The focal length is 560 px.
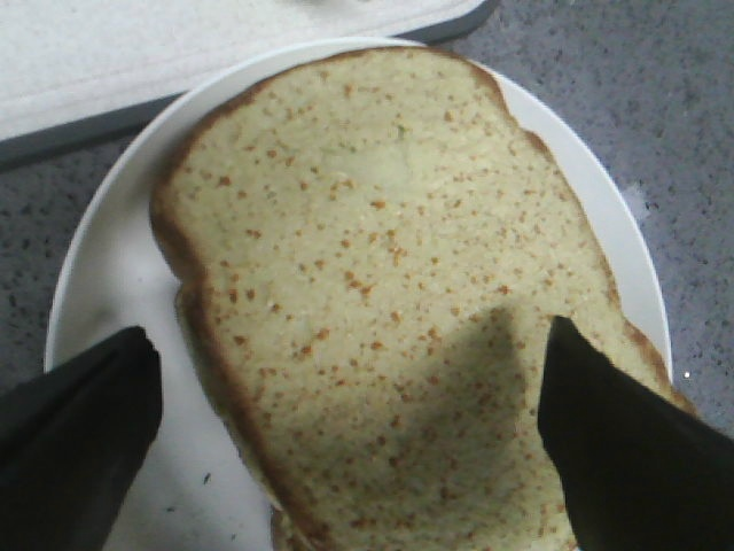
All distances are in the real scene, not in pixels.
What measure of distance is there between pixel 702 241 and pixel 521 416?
0.15m

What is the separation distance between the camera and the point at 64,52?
14.6 cm

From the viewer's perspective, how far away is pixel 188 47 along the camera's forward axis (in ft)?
0.52

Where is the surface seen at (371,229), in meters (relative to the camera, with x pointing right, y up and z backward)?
(0.001, 0.005, -0.131)

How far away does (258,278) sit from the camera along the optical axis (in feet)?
0.41

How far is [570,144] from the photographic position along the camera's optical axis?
7.48 inches

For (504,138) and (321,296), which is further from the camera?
(504,138)

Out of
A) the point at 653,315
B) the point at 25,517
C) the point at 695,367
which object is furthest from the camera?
the point at 695,367

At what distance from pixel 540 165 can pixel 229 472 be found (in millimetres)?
114

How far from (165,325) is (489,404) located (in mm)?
84

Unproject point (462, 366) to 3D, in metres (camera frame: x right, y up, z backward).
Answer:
(0.022, -0.027, -0.133)

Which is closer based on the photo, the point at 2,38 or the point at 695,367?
the point at 2,38

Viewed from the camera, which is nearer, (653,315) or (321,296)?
(321,296)

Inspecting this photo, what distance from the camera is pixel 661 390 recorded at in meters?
0.16

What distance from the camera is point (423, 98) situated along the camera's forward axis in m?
0.14

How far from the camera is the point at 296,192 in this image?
0.426 feet

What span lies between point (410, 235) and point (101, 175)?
8.4 cm

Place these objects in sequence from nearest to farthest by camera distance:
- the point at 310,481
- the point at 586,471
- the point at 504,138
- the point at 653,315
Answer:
the point at 586,471 < the point at 310,481 < the point at 504,138 < the point at 653,315

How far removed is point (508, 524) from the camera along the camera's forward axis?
0.430 feet

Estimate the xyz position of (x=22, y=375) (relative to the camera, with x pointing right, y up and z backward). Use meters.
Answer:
(-0.083, -0.030, -0.136)

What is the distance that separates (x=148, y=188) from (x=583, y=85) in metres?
0.17

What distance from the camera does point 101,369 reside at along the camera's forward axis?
8.2 centimetres
